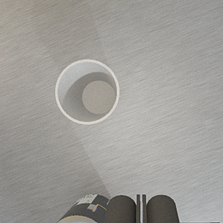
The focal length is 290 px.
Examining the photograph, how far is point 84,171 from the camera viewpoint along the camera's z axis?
1.465 ft

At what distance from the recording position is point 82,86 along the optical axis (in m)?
0.437

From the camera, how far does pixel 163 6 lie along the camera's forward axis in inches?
17.29

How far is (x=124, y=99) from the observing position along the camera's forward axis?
0.442m

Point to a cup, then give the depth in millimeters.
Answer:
(87, 91), 446 millimeters

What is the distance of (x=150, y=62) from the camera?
439 mm

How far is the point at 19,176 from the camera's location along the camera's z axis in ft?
1.510

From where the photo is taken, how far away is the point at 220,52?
42.5 cm
